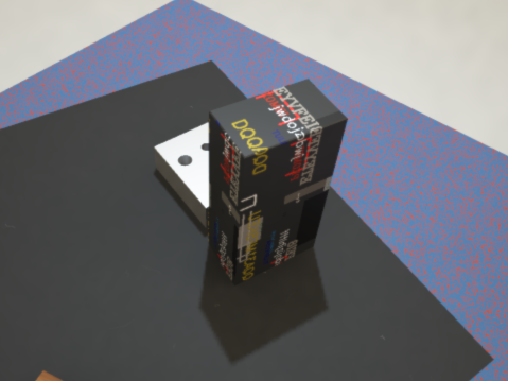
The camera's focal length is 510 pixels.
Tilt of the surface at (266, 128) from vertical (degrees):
90°
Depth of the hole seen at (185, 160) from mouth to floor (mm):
15 mm
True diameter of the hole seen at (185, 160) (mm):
15 mm
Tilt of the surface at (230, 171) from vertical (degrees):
0°
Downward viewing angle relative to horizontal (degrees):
51°
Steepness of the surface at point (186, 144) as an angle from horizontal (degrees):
0°
